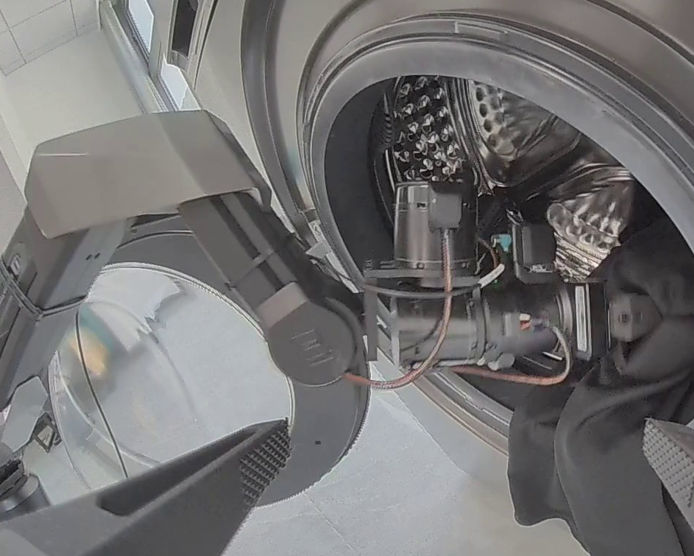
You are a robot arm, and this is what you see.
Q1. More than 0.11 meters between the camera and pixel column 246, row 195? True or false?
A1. True

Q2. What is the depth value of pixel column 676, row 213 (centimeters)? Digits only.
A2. 9

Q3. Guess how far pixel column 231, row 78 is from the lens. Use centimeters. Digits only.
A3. 29

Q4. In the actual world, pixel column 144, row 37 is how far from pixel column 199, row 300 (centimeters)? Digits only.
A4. 396

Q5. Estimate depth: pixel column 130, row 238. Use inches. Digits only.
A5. 14

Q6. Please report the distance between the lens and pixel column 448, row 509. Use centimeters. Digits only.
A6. 59

